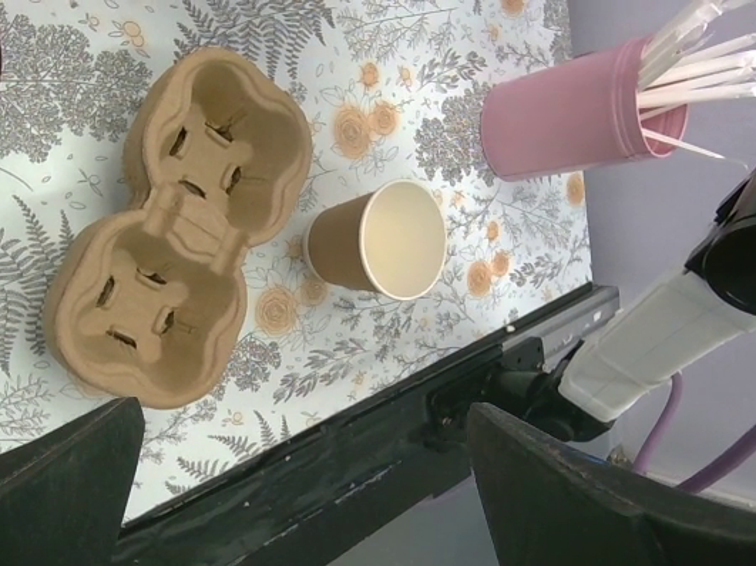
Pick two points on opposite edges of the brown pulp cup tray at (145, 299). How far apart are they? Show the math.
Real span ≈ 21.3 cm
Edges: (108, 392), (257, 69)
Apparent span = √((257 - 108)² + (392 - 69)²) = 356 px
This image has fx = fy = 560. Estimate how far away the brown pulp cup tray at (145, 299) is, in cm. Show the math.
Distance from the camera = focal length · real span / apparent span = 560 · 21.3 / 356 = 33.5 cm
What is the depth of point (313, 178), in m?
0.467
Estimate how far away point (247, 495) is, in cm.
45.9
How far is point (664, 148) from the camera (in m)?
0.507
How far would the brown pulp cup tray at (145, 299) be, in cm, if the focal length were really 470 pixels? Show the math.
Distance from the camera = focal length · real span / apparent span = 470 · 21.3 / 356 = 28.1 cm
